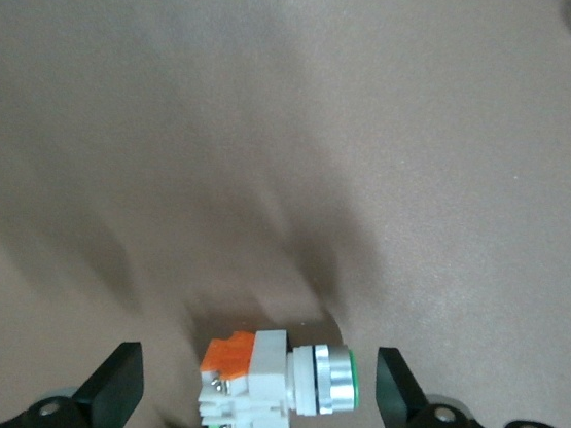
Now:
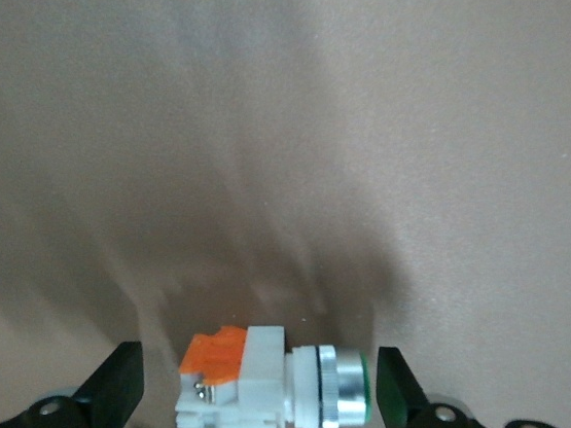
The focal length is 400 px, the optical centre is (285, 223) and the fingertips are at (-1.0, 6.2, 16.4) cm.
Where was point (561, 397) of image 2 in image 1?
[530, 384]
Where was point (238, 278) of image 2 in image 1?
[245, 290]
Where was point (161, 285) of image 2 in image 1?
[181, 299]
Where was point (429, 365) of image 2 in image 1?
[412, 359]
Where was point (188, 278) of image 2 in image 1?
[204, 292]
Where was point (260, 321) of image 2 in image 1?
[266, 326]
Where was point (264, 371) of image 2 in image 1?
[269, 368]
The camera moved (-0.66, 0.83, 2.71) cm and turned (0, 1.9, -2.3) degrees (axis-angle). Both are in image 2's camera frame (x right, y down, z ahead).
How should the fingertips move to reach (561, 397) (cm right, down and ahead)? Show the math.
In image 1: (530, 384)
Lens distortion: small
With the camera's turn undone = (530, 384) rotated by (0, -1.9, 2.3) degrees = (506, 390)
Shift in x = 506 - 561 = -55 px
Pixels from centre = 506 - 285 = 221 px
Depth = (focal length * move right - pixels from centre * move ahead) / shift = (400 * (-0.66) - 221 * 2.71) / (-55) = (-264 - 598.91) / (-55) = -862.91 / (-55) = 15.7 cm
Right of the camera ≈ 11.0 cm
Down from the camera ≈ 6.9 cm
From the fingertips = (right, down, depth) - fingertips = (11.0, 6.9, 15.7) - (-1.0, 6.2, 16.4) = (12.0, 0.7, -0.7) cm
Is that point where the fingertips would close? no
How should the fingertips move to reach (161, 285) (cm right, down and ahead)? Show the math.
In image 1: (181, 299)
Lens distortion: small
With the camera's turn undone = (181, 299) rotated by (0, -1.9, 2.3) degrees = (164, 295)
Shift in y = 295 - 285 = 10 px
Pixels from centre = 295 - 223 = 72 px
Depth = (focal length * move down - pixels from centre * move ahead) / shift = (400 * 0.83 - 72 * 2.71) / 10 = (332 - 195.12) / 10 = 136.88 / 10 = 13.7 cm
Right of the camera = (x - centre x) * depth / focal length = (161 - 285) * 13.7 / 400 = -4.2 cm
Down from the camera = (y - centre y) * depth / focal length = (285 - 223) * 13.7 / 400 = 2.1 cm
From the fingertips = (right, down, depth) - fingertips = (-4.2, 2.1, 13.7) - (-1.0, 6.2, 16.4) = (-3.2, -4.1, -2.7) cm
Is that point where the fingertips would close? no
